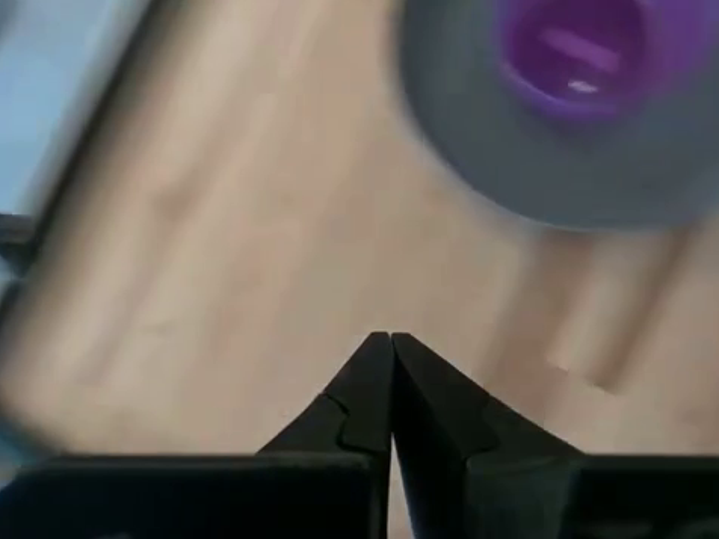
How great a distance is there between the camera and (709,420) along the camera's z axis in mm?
287

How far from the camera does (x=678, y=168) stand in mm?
304

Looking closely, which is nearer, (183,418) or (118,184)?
(183,418)

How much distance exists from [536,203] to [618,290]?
0.074 metres

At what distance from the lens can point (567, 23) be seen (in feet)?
1.069

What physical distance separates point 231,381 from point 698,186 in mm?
329

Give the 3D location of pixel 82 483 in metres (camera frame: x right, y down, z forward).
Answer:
(-0.020, 0.015, 0.034)

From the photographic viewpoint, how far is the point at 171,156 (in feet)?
1.223

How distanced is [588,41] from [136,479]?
1.226 feet

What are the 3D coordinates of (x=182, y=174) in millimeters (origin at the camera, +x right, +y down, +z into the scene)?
(-135, -72, 369)

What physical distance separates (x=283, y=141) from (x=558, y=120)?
0.190 meters

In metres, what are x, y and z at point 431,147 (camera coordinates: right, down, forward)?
(0.049, -0.084, 0.337)

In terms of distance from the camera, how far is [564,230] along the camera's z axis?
314 millimetres

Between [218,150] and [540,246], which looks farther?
[218,150]

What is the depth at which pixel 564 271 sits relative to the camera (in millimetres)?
311

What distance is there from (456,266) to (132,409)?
25.7cm

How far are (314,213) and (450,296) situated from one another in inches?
4.36

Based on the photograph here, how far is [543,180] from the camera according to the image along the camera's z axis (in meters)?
0.318

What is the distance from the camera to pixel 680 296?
0.973ft

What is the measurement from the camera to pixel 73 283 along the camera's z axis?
1.236 ft

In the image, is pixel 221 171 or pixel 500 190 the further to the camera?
pixel 221 171
